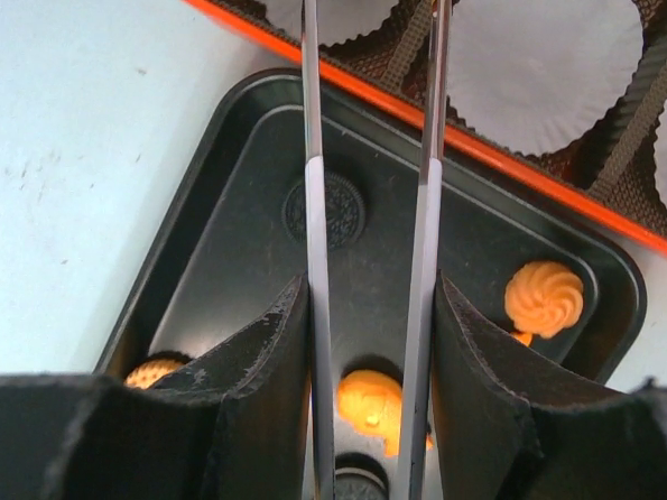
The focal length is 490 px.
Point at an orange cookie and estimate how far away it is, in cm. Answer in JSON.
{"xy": [544, 287], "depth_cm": 25.5}
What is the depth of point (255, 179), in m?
0.26
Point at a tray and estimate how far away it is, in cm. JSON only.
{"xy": [227, 253], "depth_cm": 27.1}
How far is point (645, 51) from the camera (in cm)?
22.7
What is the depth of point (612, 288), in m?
0.25
